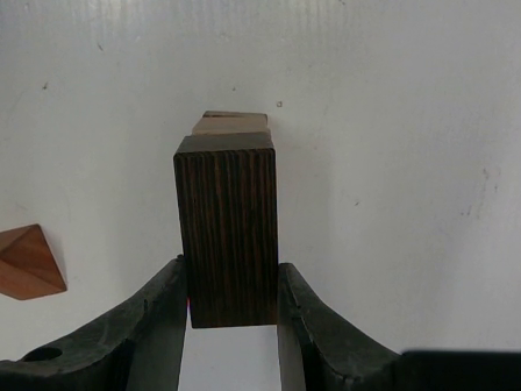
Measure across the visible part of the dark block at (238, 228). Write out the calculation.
True size: about 2.8 cm
Endpoints: (182, 232), (276, 227)
Size in the image = sqrt((276 - 182)^2 + (232 - 227)^2) = 94 px
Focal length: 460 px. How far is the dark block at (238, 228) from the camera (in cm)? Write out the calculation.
Depth = focal length * true size / size in the image = 460 * 2.8 / 94 = 13.7 cm
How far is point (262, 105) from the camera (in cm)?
21.9
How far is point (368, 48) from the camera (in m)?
0.209
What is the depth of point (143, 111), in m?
0.220
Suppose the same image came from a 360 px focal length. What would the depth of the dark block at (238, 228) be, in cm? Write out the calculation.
Depth = focal length * true size / size in the image = 360 * 2.8 / 94 = 10.7 cm
